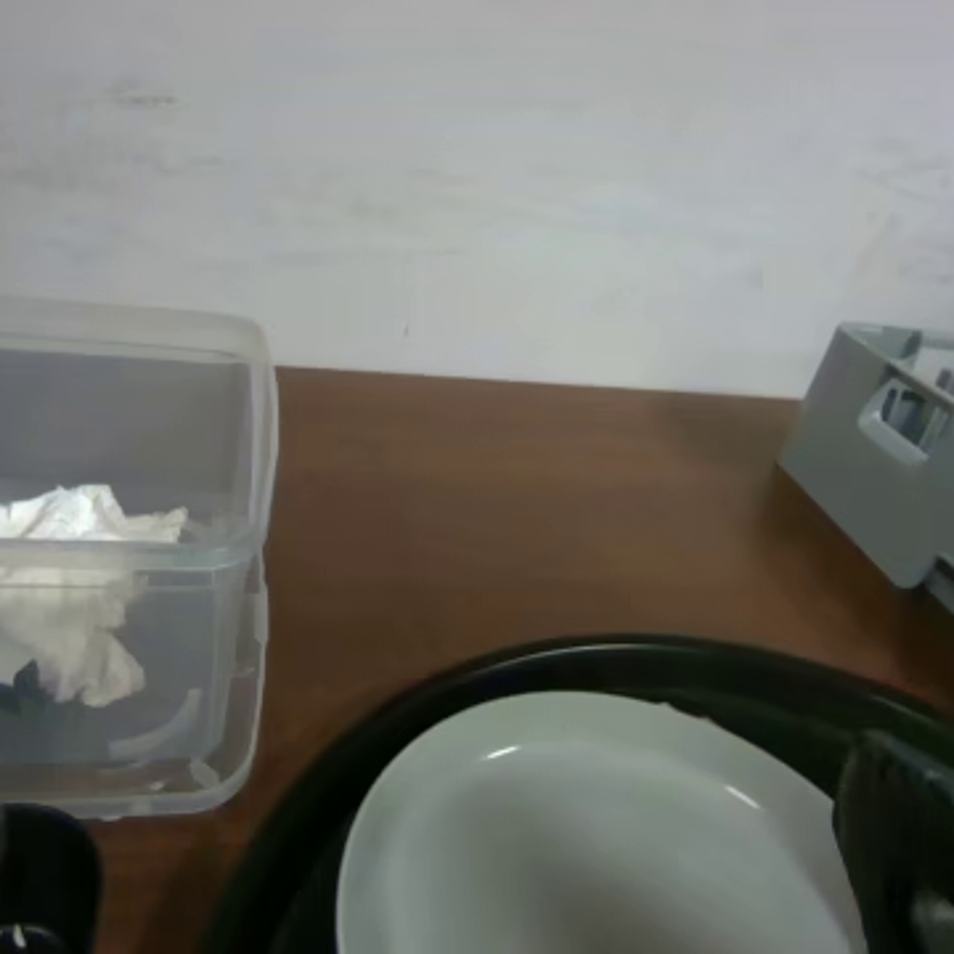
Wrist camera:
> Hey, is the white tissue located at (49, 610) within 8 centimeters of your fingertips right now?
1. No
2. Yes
1
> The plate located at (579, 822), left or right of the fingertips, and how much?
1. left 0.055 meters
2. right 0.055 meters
2
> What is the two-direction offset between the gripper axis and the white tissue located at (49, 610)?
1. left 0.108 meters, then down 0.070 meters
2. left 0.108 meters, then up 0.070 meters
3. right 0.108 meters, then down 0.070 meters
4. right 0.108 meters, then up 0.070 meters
1
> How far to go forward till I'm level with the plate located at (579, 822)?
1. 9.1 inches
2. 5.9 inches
2
